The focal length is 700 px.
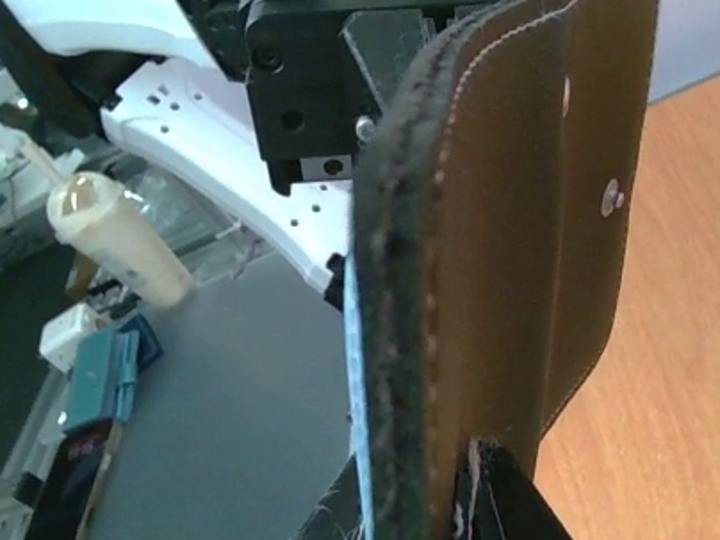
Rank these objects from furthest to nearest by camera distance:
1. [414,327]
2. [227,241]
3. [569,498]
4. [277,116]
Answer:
1. [227,241]
2. [569,498]
3. [277,116]
4. [414,327]

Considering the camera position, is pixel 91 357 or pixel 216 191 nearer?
pixel 216 191

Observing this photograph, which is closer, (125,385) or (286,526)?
(286,526)

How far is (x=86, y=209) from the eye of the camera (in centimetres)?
77.3

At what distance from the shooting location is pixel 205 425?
2.280 ft

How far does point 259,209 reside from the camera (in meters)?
0.490

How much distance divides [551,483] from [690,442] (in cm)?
9.4

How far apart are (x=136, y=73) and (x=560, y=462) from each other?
1.275ft

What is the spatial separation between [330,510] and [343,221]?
0.417 metres

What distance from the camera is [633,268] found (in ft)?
1.779

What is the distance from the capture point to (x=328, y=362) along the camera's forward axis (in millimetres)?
660

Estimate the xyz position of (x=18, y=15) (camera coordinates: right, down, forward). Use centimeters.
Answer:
(-20.3, -15.2, 42.8)

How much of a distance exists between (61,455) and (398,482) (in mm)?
784

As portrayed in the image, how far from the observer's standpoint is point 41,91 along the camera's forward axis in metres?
0.474

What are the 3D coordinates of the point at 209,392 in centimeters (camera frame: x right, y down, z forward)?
(-14.9, 12.2, 72.5)

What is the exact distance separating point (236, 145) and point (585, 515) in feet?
1.096

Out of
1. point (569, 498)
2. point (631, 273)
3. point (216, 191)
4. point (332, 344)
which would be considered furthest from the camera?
point (332, 344)

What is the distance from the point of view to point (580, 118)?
4.41 inches

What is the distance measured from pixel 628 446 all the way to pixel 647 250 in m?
0.173

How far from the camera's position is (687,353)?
18.37 inches

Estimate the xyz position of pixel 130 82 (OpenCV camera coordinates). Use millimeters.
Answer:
(-153, -126, 481)

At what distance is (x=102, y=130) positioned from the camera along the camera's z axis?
1.623 feet
